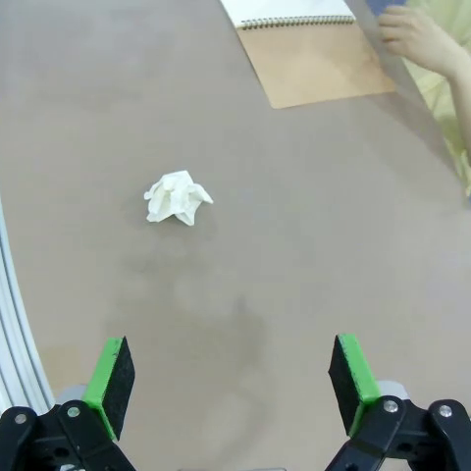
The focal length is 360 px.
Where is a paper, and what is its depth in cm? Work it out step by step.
Position in the image: (175, 195)
Edge pixels: (155, 221), (195, 183)
Size in the image = √((195 − 155)² + (221 − 183)²) = 55 px
True size ≈ 5.6 cm
Depth = focal length × true size ÷ size in the image = 360 × 5.6 ÷ 55 = 36.7 cm
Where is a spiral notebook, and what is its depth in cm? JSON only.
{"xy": [306, 46], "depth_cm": 44.0}
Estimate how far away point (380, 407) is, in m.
0.090
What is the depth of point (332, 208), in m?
0.402
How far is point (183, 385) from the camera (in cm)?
33.8
